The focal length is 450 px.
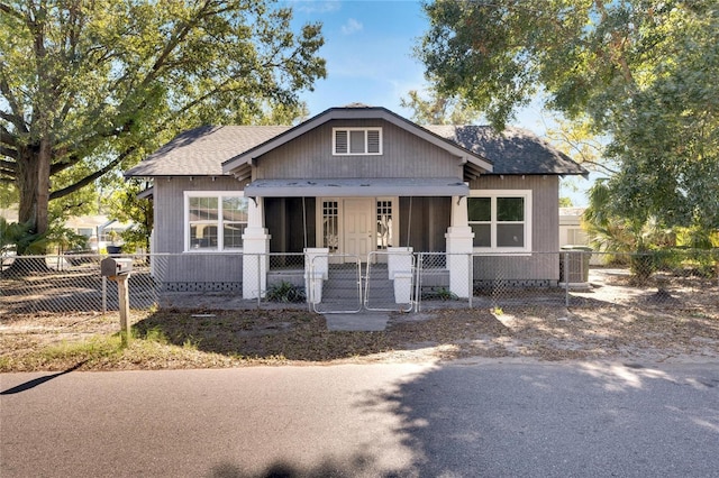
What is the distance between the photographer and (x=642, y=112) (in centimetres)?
916

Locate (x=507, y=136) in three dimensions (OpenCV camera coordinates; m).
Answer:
(5.06, -3.52, 15.40)

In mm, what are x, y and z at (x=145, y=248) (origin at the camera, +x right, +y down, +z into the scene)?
(-10148, 453, 21297)

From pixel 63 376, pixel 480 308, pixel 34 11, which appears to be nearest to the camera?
pixel 63 376

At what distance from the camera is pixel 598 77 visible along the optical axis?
14.5m

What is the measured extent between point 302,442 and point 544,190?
1157 cm

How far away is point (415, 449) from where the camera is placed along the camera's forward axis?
150 inches

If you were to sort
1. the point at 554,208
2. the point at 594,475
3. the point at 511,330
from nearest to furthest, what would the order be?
1. the point at 594,475
2. the point at 511,330
3. the point at 554,208

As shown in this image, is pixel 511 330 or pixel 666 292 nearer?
pixel 511 330

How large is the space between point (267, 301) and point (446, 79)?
10171 mm

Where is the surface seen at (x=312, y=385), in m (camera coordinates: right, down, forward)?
(-0.56, 1.77, 5.42)

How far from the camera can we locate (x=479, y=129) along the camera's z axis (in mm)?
16391

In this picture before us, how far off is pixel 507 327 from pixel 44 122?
58.1ft

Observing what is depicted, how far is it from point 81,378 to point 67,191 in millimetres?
20126

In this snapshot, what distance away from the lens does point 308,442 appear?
3930mm

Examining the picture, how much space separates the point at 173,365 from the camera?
6258 mm

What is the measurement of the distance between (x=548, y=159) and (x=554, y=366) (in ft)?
29.4

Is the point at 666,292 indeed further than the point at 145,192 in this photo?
No

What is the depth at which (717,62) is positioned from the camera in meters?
8.62

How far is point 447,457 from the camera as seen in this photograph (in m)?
3.66

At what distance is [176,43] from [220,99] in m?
3.73

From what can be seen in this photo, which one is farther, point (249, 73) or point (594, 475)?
point (249, 73)

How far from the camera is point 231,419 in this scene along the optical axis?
4441mm
